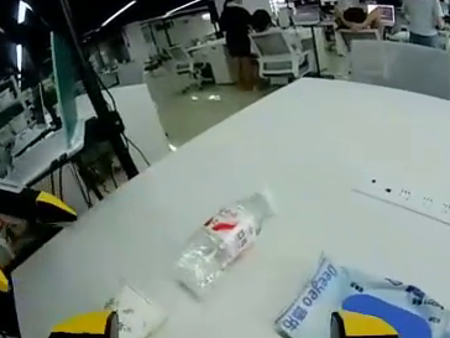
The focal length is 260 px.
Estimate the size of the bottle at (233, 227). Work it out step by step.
Real span ≈ 16.7 cm
Opposite edges: (180, 280), (266, 196)
Apparent span = √((266 - 180)² + (280 - 196)²) = 120 px
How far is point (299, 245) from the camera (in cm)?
33.5
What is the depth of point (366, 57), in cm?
80.6
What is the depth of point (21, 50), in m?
2.913
